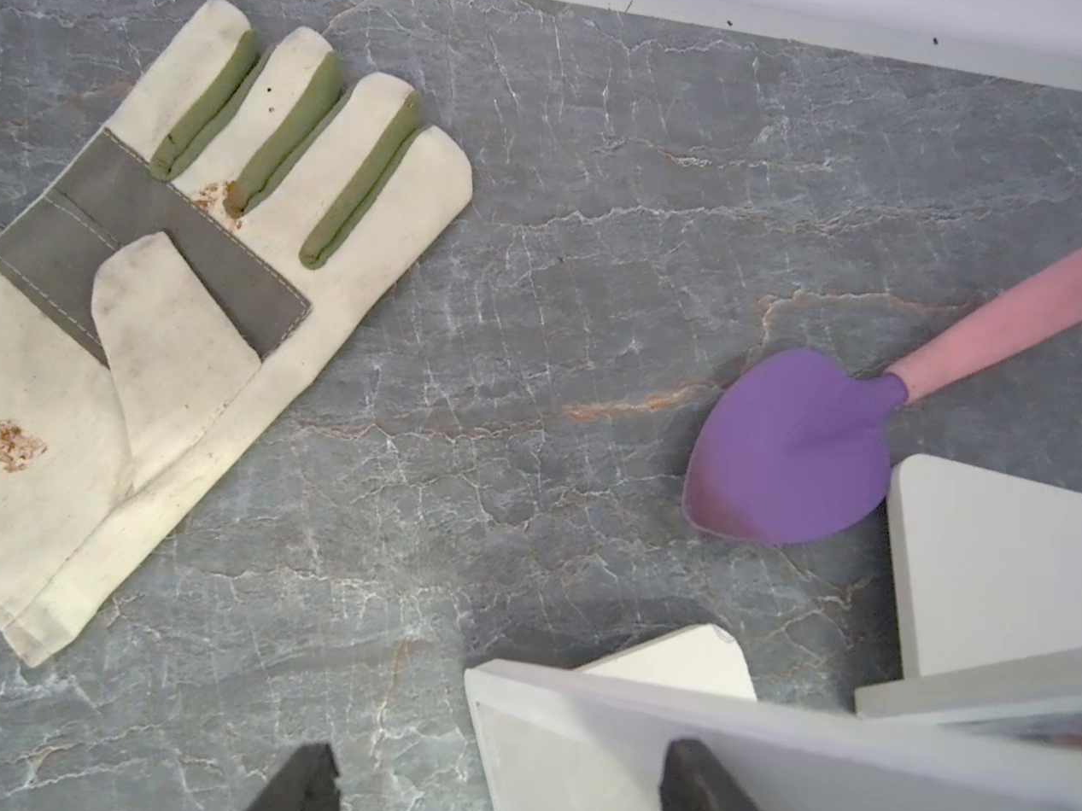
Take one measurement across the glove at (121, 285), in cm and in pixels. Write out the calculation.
Physical size: about 13.5 cm
Edge pixels: (33, 204), (269, 423)
Apparent size = sqrt((269 - 33)^2 + (423 - 204)^2) = 322 px
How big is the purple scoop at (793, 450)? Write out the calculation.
Physical size: about 8.2 cm
Edge pixels: (774, 544), (814, 351)
Apparent size = sqrt((814 - 774)^2 + (544 - 351)^2) = 197 px
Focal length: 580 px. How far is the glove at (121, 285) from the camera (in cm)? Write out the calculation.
Depth = focal length * physical size / apparent size = 580 * 13.5 / 322 = 24.3 cm
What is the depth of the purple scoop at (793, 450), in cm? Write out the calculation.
Depth = focal length * physical size / apparent size = 580 * 8.2 / 197 = 24.1 cm
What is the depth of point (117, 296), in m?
0.23
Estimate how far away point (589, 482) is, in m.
0.24
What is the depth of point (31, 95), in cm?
25.6
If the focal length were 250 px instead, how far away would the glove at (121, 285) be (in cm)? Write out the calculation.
Depth = focal length * physical size / apparent size = 250 * 13.5 / 322 = 10.5 cm
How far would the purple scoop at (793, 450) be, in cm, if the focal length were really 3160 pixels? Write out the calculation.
Depth = focal length * physical size / apparent size = 3160 * 8.2 / 197 = 131.5 cm
